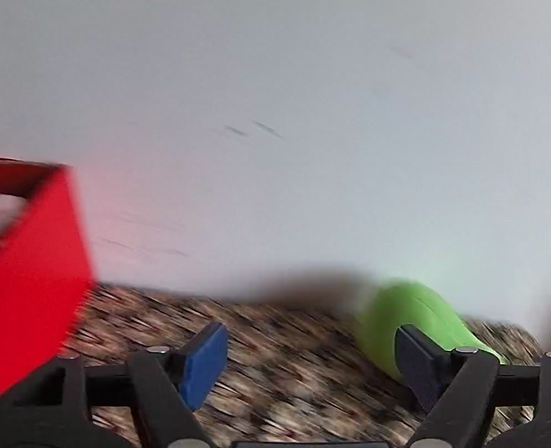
### checking depth order, the spot at column 156, row 35 or the spot at column 286, row 268 nearer the camera?
the spot at column 156, row 35

### checking depth order, the spot at column 212, row 264 or the spot at column 25, row 250 nearer the camera?
the spot at column 25, row 250

### checking depth order, the spot at column 255, row 235 or the spot at column 451, row 408 nearer the camera?
the spot at column 451, row 408

